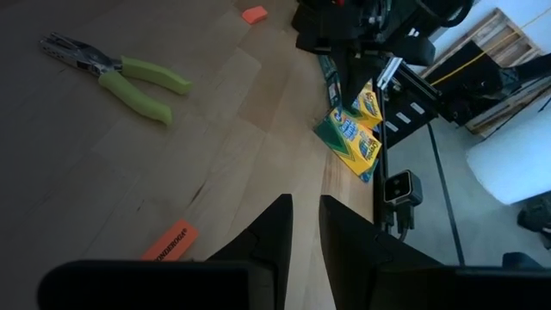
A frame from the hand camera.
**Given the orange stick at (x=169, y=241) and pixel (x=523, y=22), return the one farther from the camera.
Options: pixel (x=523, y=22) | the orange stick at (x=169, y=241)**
pixel (x=523, y=22)

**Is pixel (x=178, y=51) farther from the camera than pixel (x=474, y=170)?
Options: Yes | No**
No

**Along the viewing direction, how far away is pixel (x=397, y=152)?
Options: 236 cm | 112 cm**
236 cm

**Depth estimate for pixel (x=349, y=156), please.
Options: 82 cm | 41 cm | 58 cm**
41 cm

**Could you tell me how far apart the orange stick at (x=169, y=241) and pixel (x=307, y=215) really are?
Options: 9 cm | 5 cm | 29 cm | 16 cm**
16 cm

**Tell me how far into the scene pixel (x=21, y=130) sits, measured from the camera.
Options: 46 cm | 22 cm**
22 cm

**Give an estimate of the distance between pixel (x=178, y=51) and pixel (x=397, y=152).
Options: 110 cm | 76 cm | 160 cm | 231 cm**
231 cm

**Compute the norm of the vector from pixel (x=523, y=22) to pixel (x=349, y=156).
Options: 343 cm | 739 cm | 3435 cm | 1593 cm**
343 cm

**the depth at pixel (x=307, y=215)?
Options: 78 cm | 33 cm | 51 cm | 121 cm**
33 cm

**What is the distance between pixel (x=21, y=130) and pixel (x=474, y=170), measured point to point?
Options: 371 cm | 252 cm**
371 cm

